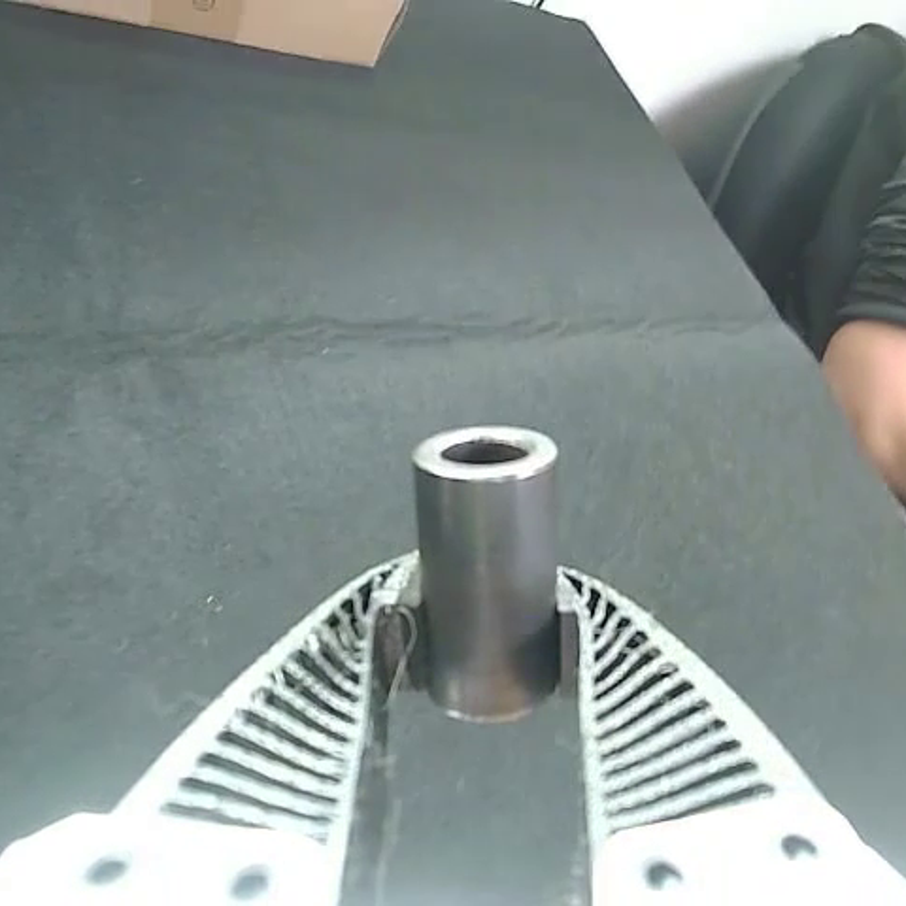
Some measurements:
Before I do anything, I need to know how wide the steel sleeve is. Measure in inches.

Around 0.8 inches.

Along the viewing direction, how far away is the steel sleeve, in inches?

Around 4.6 inches.

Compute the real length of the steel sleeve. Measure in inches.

Around 1.7 inches.

